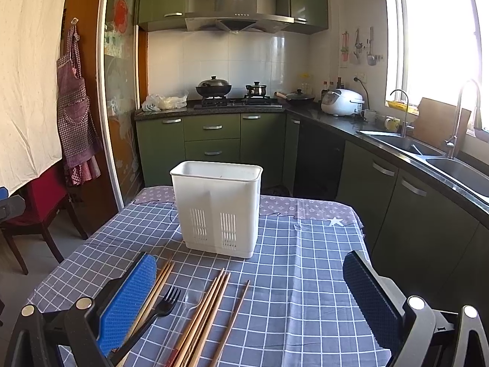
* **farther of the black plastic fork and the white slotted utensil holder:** The white slotted utensil holder.
